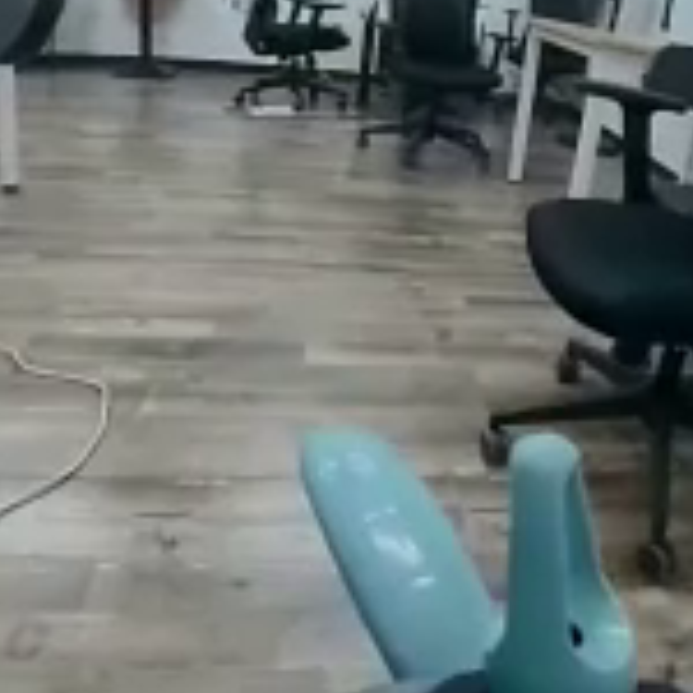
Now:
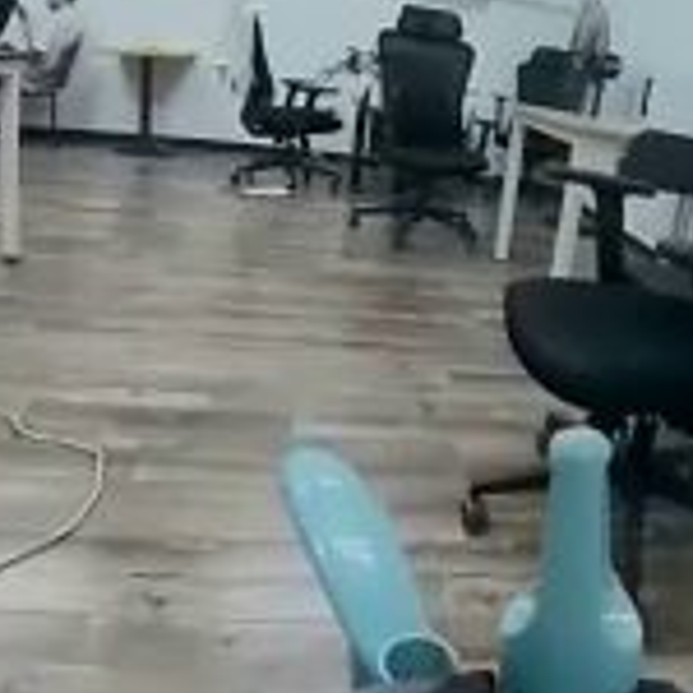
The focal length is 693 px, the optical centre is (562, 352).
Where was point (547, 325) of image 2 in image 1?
[571, 251]
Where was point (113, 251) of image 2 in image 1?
[113, 177]
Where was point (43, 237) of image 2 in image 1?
[42, 165]
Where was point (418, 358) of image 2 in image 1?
[432, 282]
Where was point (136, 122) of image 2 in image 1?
[136, 43]
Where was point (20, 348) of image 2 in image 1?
[20, 280]
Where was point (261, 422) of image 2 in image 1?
[270, 351]
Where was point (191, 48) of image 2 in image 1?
out of view
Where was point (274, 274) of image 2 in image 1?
[281, 197]
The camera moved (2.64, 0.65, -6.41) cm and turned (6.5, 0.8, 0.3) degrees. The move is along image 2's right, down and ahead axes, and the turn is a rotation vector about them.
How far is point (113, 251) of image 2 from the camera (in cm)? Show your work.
Match in image 1: (113, 177)
Lens distortion: too large to triangulate
Depth by eye ≈ 242.0 cm
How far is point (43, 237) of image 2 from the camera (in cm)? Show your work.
Match in image 1: (42, 165)
Lens distortion: too large to triangulate
Depth by eye ≈ 243.0 cm
